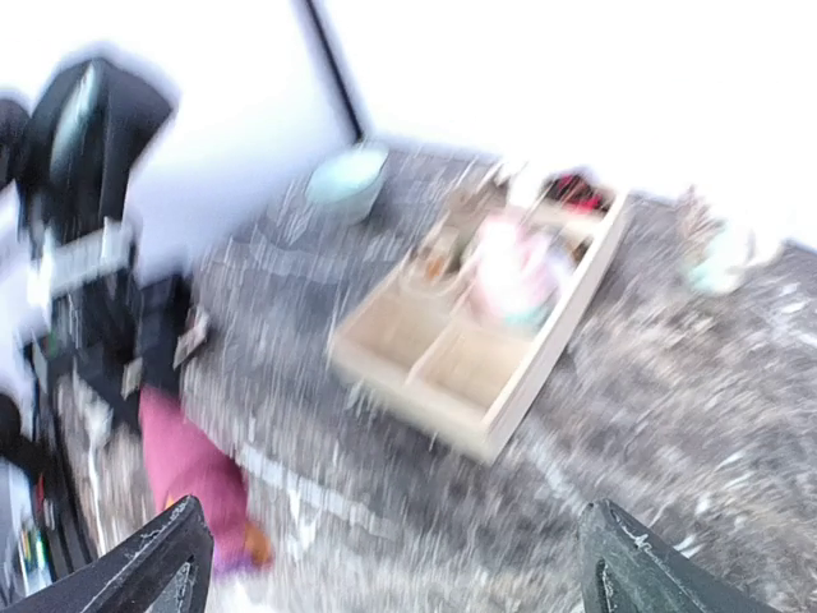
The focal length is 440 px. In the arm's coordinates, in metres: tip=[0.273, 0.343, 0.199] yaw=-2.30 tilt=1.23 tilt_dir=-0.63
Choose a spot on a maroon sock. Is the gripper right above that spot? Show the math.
Maroon sock: pixel (192, 466)
Spot straight below the gripper: (483, 600)
Offset right in the image: about -0.094 m
Offset up in the image: about 0.034 m
Image right, in the arm's axes = (cos(yaw), sin(yaw)) = (cos(-2.30), sin(-2.30)) = (-0.666, -0.746)
Image up, in the arm's axes = (-sin(yaw), cos(yaw)) = (0.746, -0.666)
Move = offset right * image right + offset up * image up = -0.094 * (-0.666, -0.746) + 0.034 * (0.746, -0.666) = (0.088, 0.047) m
Target = tip + move = (0.273, 0.343) + (0.088, 0.047) = (0.361, 0.390) m
Distance to move = sqrt(0.088^2 + 0.047^2) = 0.100 m
Lined up (within 0.02 m)? 0.100 >= 0.02, so no
